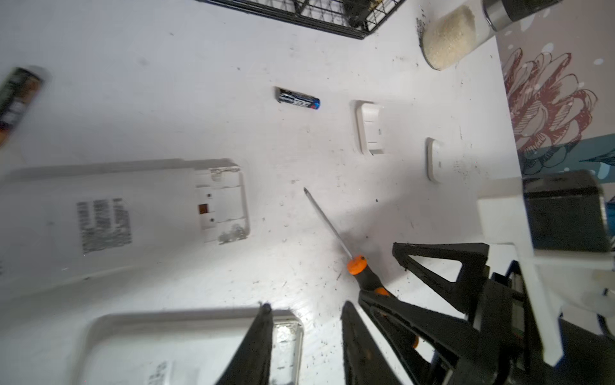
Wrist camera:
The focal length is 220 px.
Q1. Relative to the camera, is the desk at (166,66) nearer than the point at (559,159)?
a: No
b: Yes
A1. b: Yes

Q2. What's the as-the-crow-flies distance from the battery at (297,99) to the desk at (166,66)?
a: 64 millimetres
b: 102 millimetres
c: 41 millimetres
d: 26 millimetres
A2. b: 102 millimetres

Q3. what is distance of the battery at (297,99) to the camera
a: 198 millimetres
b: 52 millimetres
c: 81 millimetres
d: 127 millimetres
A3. a: 198 millimetres

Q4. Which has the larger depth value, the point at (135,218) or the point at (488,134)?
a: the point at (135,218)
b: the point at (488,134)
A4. b: the point at (488,134)

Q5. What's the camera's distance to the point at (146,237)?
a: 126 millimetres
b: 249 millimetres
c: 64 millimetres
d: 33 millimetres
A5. a: 126 millimetres

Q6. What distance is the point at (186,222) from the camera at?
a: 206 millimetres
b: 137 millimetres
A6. b: 137 millimetres

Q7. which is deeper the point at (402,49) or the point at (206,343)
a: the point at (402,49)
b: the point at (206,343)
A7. a: the point at (402,49)

